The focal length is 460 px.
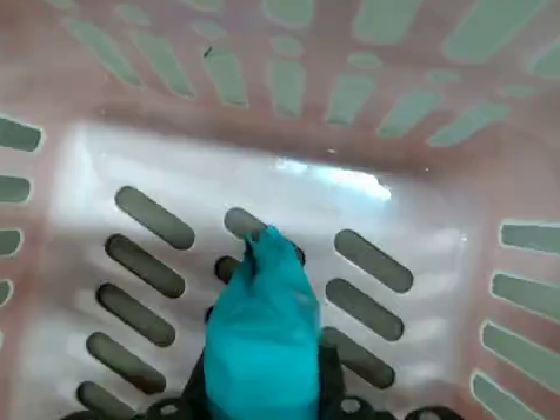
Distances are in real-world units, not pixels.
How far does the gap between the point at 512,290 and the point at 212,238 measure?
0.102 meters

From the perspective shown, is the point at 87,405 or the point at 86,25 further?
the point at 87,405

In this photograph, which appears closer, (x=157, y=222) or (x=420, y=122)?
(x=420, y=122)

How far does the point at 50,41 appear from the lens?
0.117 metres

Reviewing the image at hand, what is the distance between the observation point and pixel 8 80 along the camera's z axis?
0.127 m

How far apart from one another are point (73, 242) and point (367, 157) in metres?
0.110

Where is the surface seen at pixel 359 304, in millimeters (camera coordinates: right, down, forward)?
(30, 35, 168)

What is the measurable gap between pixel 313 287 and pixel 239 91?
0.077 meters

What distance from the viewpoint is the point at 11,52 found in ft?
0.388

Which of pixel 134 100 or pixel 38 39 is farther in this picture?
pixel 134 100

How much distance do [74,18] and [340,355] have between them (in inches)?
5.35

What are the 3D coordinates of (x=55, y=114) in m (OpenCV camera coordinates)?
(-0.074, -0.032, 0.153)

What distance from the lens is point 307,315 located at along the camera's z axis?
0.416ft

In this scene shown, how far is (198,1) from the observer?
8.4 centimetres

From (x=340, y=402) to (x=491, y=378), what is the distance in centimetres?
5.8

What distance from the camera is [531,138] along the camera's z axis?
11.1 cm

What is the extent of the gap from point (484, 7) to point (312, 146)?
0.097 metres

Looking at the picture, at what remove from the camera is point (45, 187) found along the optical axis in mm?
158

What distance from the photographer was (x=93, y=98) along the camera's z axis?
156 millimetres

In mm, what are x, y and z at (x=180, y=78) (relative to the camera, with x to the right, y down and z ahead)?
(-28, -38, 131)

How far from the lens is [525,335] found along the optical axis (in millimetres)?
125
